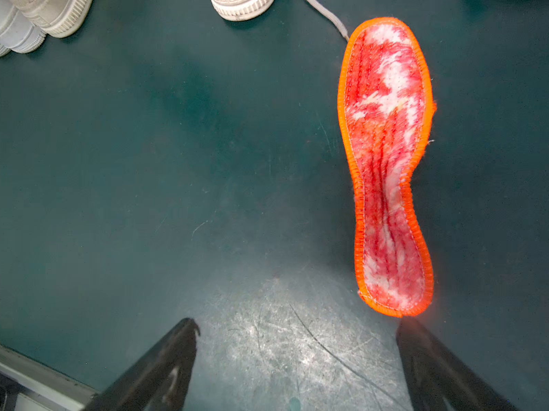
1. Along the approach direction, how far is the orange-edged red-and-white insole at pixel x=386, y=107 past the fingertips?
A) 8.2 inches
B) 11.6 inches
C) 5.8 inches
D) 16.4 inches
C
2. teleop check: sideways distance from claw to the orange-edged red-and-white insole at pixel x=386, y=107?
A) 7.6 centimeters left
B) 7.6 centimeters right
B
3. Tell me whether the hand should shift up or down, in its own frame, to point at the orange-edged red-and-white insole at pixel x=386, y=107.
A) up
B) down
A
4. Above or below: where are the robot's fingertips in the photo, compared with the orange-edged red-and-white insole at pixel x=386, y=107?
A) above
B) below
B
